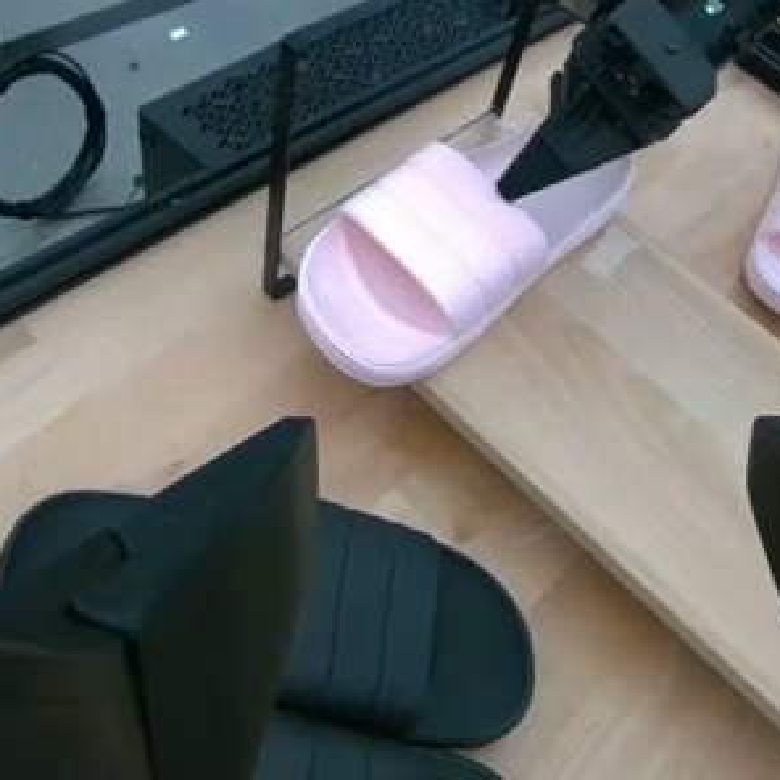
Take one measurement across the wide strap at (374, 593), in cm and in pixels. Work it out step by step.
Physical size ≈ 8.4 cm
Endpoints: (348, 721), (389, 523)
Size in the image = √((389 − 348)² + (721 − 523)²) = 202 px
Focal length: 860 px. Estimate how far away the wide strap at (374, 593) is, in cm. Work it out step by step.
Distance from the camera = focal length × physical size ÷ size in the image = 860 × 8.4 ÷ 202 = 35.8 cm
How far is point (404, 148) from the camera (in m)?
0.62
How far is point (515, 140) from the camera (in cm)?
52.7
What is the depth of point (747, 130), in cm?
76.3
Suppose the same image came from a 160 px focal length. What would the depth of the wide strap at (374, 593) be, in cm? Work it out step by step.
Distance from the camera = focal length × physical size ÷ size in the image = 160 × 8.4 ÷ 202 = 6.7 cm
